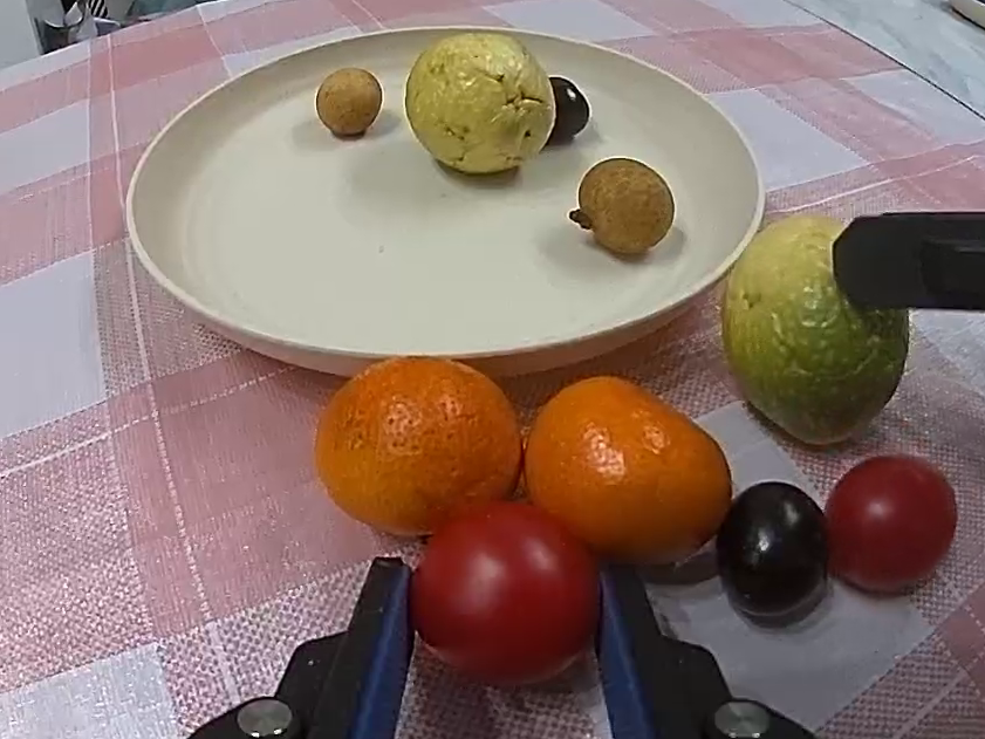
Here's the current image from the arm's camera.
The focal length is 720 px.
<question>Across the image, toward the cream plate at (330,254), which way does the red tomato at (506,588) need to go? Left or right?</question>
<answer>Left</answer>
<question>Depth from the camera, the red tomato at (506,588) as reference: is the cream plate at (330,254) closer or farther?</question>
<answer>Farther</answer>
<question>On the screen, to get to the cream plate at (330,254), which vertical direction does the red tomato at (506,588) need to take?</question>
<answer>Up</answer>
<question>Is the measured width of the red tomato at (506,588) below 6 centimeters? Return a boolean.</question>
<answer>True</answer>
